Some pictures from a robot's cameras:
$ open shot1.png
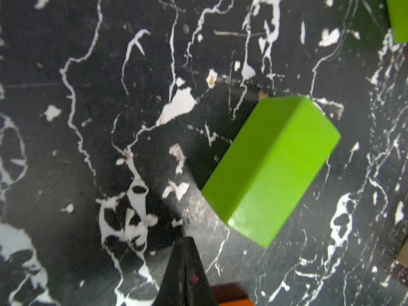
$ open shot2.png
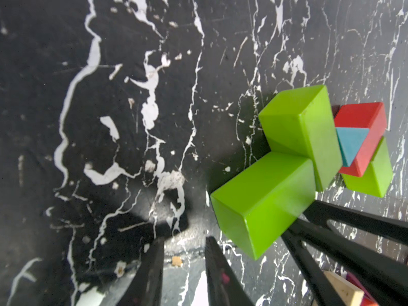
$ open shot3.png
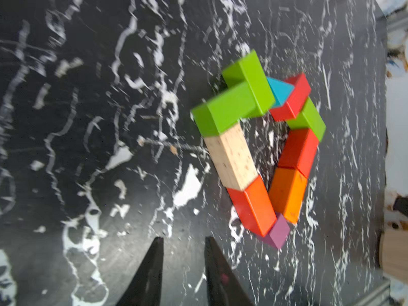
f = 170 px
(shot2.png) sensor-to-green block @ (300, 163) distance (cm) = 11
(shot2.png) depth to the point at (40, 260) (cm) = 6
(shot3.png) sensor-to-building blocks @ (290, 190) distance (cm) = 23
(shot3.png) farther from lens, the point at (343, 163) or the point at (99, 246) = point at (343, 163)
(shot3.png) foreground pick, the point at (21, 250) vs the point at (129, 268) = point at (21, 250)
